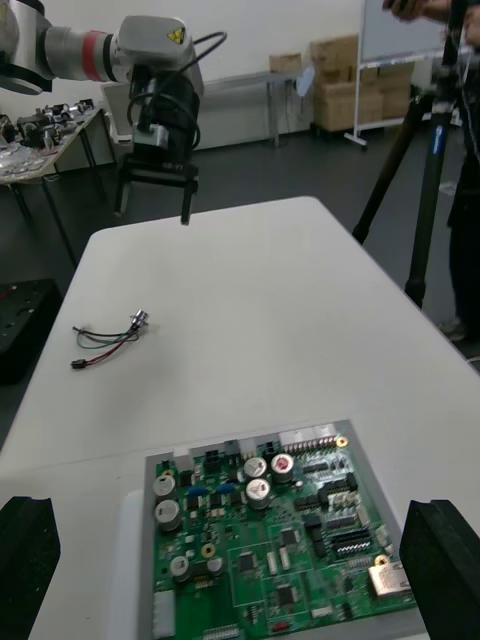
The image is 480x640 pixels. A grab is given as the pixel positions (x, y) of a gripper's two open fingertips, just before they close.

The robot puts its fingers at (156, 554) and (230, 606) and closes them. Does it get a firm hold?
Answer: Yes

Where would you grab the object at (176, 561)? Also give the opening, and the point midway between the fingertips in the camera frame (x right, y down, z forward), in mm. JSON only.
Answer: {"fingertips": [[152, 571], [244, 564]], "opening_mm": 67, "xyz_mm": [-26, 176, 278]}

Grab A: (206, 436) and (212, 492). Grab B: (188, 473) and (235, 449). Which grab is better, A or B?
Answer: A

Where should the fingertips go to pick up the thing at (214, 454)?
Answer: [[211, 440], [215, 486]]

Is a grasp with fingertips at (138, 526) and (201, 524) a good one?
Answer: Yes

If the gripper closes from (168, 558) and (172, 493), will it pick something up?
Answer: No

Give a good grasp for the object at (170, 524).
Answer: [[130, 543], [206, 497]]

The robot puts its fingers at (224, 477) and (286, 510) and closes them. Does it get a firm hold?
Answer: Yes

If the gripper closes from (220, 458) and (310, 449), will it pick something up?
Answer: No

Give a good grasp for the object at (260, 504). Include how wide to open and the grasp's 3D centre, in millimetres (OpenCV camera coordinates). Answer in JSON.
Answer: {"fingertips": [[233, 488], [307, 480]], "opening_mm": 60, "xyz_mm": [29, 133, 320]}

